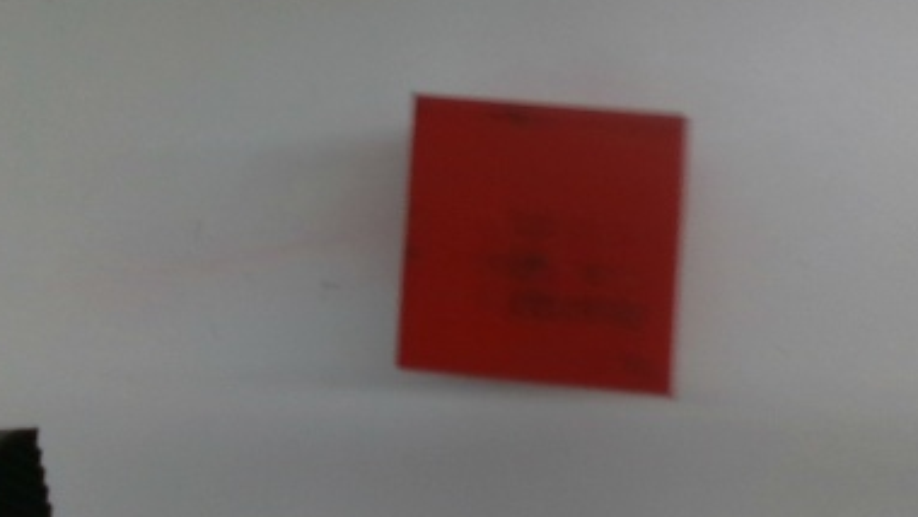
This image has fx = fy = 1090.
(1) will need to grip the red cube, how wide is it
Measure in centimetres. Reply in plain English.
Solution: Approximately 4.9 cm.
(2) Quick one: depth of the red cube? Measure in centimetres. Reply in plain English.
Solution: 19.6 cm or so.
